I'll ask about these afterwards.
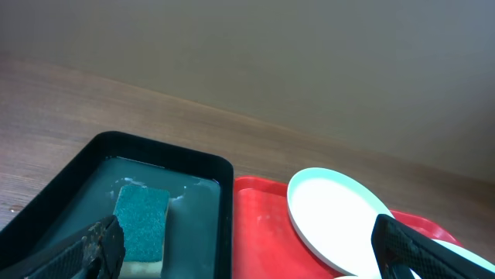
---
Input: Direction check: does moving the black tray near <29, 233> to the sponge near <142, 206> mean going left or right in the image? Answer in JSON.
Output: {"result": "right"}
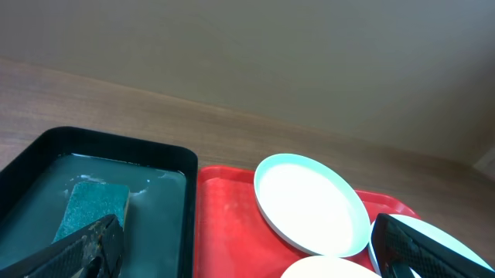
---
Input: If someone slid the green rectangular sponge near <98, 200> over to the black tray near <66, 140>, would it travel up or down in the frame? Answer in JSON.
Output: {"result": "up"}
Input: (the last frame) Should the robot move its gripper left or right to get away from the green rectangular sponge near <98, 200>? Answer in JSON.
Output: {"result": "right"}
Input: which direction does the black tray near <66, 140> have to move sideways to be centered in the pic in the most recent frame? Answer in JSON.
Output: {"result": "right"}
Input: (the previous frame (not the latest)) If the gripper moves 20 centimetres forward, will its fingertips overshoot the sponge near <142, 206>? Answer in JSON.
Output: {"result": true}
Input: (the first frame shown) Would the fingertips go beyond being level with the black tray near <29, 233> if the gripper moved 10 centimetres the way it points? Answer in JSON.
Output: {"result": true}
